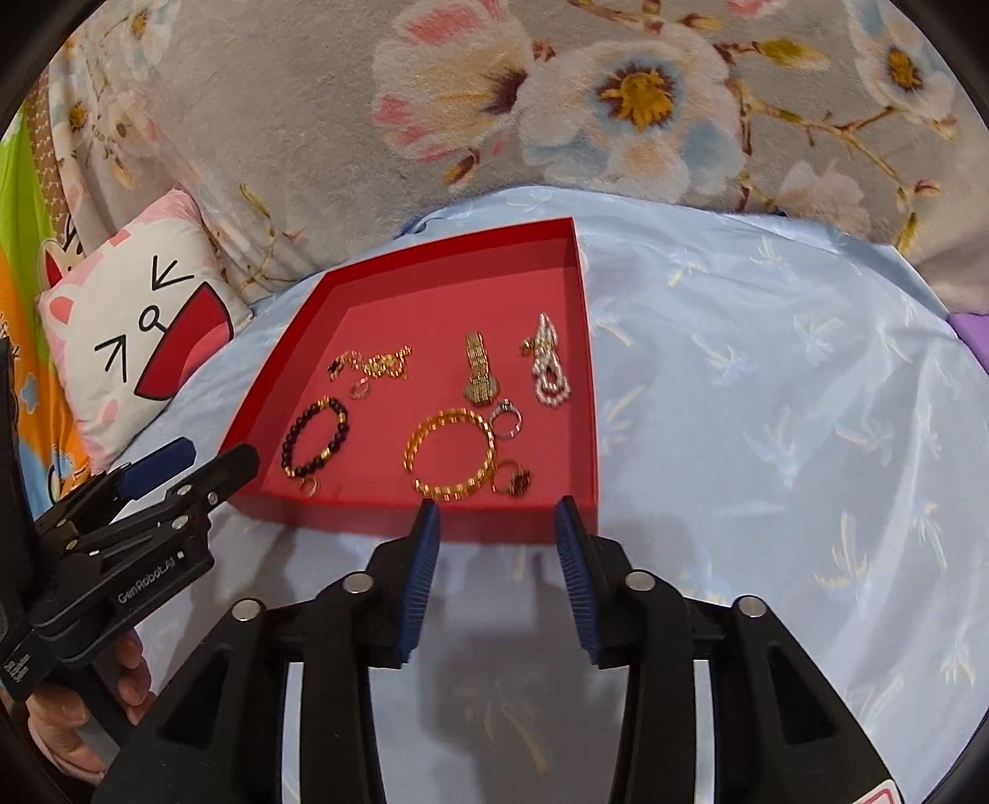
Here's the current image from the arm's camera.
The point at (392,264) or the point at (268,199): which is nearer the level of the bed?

the point at (392,264)

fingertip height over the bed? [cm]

5.8 cm

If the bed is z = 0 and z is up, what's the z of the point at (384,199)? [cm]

9.4 cm

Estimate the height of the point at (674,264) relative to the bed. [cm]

3.1 cm

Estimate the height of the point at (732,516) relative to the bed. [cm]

0.0 cm

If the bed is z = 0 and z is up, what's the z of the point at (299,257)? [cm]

5.4 cm

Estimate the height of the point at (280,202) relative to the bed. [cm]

14.4 cm

